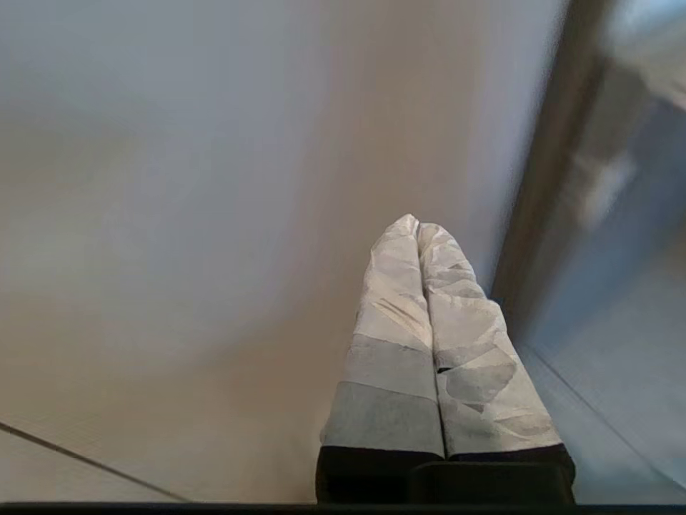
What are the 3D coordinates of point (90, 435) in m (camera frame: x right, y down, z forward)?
(-0.201, 0.142, 0.383)

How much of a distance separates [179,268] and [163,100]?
0.119 meters

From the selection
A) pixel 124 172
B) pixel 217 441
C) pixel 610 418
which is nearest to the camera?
pixel 124 172

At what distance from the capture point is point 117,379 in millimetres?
357

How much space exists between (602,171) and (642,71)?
106 mm

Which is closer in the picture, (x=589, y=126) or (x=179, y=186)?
(x=179, y=186)

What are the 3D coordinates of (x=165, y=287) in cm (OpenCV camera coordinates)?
(-11.9, 2.0, 32.3)

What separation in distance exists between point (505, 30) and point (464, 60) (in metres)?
0.044

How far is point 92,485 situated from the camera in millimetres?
436

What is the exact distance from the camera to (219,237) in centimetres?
32.2

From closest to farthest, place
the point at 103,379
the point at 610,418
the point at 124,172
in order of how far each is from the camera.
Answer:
the point at 124,172 < the point at 103,379 < the point at 610,418

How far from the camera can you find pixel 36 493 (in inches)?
15.43

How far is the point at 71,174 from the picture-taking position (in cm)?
23.7

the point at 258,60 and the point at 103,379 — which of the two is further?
the point at 103,379

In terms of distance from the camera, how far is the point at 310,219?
36.6 centimetres

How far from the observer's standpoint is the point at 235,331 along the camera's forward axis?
405 millimetres

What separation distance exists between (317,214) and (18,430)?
0.257 m

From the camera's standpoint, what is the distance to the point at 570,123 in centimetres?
48.6

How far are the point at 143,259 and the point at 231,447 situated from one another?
13.54 inches

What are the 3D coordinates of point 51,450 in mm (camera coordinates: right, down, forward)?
(-223, 149, 369)

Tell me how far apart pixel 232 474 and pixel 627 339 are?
0.939 m

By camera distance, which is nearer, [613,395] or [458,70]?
[458,70]

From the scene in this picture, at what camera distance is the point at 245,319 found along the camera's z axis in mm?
402
